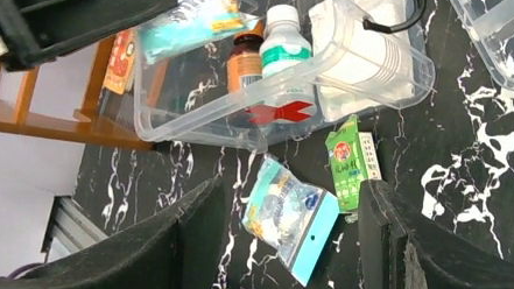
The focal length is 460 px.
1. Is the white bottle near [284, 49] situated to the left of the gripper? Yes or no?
yes
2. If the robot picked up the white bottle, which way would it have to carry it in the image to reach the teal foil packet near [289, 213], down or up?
down
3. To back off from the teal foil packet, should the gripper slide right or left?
right
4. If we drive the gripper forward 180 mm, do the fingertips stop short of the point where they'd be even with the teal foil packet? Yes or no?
no
